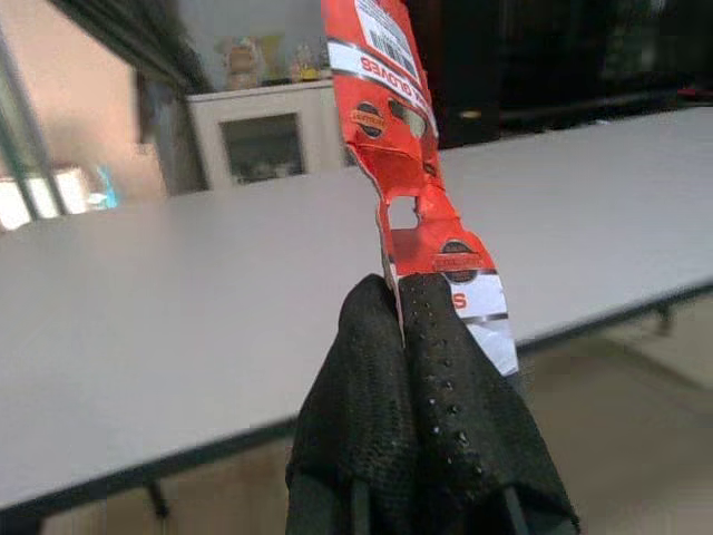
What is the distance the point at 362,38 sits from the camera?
130 millimetres

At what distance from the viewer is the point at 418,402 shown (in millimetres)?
62

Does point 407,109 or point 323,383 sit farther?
point 407,109

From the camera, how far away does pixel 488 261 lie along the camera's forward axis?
0.392 feet

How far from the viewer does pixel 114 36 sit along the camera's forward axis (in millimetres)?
1240

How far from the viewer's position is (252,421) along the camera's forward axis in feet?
0.978

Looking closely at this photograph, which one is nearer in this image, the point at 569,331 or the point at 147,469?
the point at 147,469

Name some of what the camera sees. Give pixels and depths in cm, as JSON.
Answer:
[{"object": "orange wrapper", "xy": [407, 155], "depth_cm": 13.0}]

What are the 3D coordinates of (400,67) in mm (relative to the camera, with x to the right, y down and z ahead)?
(13, -64, 143)

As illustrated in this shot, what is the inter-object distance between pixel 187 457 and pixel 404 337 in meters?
0.257

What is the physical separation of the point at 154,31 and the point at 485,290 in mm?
1482

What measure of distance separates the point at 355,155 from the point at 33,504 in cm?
27.9

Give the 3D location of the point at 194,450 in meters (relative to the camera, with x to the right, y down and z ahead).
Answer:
(-0.102, 0.112, 0.282)

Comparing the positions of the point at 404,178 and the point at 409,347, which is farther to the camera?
the point at 404,178

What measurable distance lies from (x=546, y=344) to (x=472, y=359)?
33.2cm

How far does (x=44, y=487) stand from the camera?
26.2 cm

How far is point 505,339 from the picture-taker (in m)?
0.104

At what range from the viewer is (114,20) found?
1.230 m
